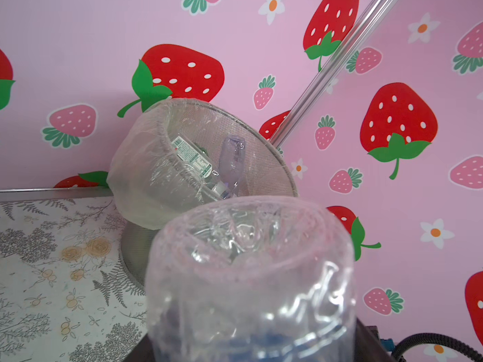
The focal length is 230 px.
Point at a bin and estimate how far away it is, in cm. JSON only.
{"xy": [154, 177], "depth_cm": 26.7}
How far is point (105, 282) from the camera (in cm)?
39.9
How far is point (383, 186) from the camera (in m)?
0.61
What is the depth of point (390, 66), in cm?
58.7
